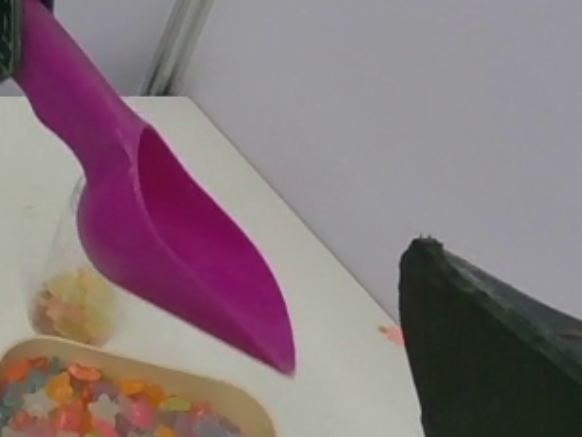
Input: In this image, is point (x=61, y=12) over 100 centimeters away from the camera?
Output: no
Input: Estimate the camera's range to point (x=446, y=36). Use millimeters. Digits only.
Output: 722
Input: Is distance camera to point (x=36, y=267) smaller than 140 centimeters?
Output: yes
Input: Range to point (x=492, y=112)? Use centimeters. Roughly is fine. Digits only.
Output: 70
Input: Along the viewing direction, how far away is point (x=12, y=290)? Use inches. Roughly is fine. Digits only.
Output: 23
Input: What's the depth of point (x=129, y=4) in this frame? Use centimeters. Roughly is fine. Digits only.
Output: 90
